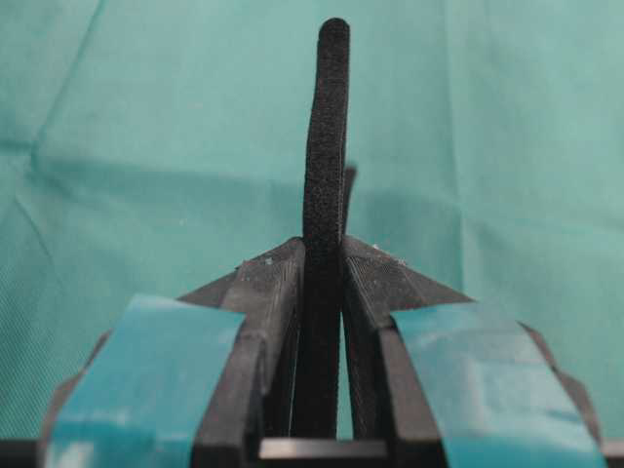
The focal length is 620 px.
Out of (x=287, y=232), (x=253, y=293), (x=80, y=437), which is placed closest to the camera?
(x=80, y=437)

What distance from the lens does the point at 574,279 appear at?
12.85 inches

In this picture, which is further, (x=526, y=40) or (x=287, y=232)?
(x=526, y=40)

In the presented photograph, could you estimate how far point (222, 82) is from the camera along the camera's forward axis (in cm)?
38.1

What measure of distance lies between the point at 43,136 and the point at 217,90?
0.104 metres

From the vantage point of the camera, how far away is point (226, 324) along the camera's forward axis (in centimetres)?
8.4

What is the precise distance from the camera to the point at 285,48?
0.406 meters

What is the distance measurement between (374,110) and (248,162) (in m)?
0.090

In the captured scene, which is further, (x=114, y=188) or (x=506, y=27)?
(x=506, y=27)

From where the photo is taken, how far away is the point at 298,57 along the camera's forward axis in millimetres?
403

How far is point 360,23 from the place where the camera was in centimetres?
43.0

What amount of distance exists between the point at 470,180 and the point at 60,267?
8.85 inches

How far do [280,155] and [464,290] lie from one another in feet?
0.409

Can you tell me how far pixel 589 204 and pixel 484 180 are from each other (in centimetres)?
6.3

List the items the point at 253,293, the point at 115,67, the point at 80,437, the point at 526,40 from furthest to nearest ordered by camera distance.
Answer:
1. the point at 526,40
2. the point at 115,67
3. the point at 253,293
4. the point at 80,437

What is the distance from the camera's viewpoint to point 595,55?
44.3 cm

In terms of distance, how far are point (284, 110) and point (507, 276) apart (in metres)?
0.160

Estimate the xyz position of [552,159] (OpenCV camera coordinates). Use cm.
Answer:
(15.1, -4.2, 37.5)

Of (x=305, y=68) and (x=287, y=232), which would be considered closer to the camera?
(x=287, y=232)

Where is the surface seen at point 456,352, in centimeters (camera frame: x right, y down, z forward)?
(1.9, 1.5, 7.7)

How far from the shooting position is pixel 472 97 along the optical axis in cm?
39.8

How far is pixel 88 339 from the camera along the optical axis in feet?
0.905

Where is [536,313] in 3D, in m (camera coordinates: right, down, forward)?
(0.118, 0.042, 0.312)
